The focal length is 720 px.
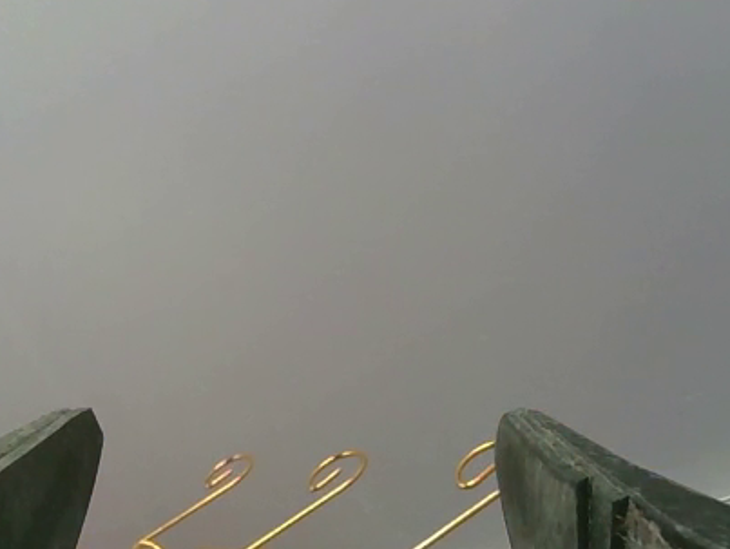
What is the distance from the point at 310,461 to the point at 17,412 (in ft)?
1.200

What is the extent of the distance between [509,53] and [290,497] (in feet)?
1.761

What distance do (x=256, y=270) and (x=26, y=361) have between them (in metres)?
0.309

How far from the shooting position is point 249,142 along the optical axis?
726mm

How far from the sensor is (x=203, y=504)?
0.818 meters

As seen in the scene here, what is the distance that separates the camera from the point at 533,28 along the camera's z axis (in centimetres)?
67.4

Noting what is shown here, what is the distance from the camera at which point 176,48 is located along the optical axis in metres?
0.709

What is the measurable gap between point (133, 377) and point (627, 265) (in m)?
0.552

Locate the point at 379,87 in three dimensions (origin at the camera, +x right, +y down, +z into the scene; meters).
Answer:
(0.013, -0.177, 0.701)

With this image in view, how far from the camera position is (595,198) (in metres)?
0.709

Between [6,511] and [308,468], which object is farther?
[308,468]

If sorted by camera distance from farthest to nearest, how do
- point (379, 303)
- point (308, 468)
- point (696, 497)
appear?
1. point (308, 468)
2. point (379, 303)
3. point (696, 497)

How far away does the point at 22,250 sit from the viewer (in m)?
0.781

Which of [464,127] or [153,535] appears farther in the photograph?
[153,535]

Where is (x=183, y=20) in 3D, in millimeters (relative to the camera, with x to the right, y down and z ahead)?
(-175, -243, 701)

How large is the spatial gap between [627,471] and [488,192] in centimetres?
63.0

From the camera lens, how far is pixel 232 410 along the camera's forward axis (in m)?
0.808

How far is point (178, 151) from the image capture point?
2.411 ft

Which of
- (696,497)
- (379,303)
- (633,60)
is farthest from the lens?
(379,303)

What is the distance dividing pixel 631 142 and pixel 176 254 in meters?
0.469

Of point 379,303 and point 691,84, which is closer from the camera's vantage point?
point 691,84

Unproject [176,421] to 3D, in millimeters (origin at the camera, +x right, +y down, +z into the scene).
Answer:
(-222, 173, 819)

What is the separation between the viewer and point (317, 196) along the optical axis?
734mm
